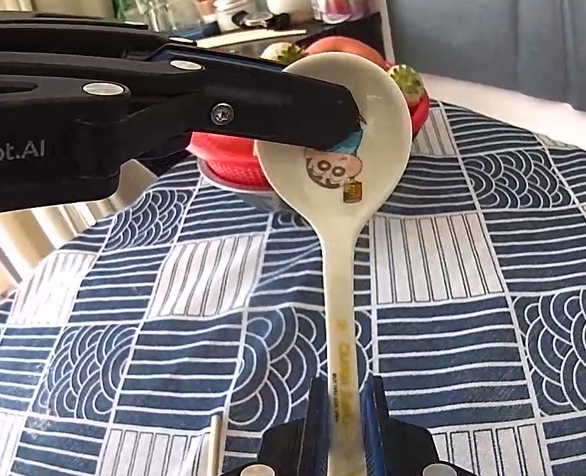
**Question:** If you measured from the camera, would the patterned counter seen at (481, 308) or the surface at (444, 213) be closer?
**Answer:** The closer one is the patterned counter seen at (481, 308).

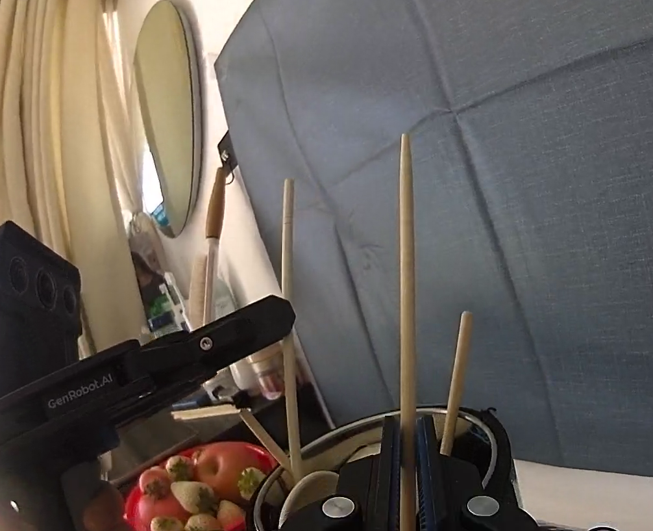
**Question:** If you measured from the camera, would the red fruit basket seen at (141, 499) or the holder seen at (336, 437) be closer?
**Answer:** The closer one is the holder.

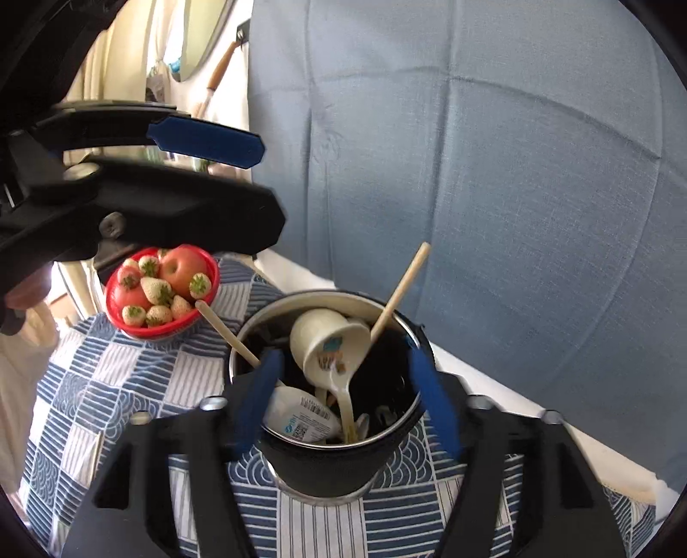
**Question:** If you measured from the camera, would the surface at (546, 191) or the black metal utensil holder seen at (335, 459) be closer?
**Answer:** The closer one is the black metal utensil holder seen at (335, 459).

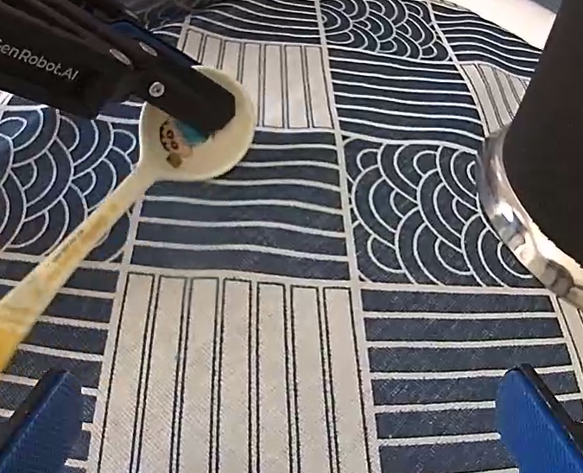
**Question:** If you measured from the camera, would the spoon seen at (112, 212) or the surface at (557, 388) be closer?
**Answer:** The closer one is the surface at (557, 388).

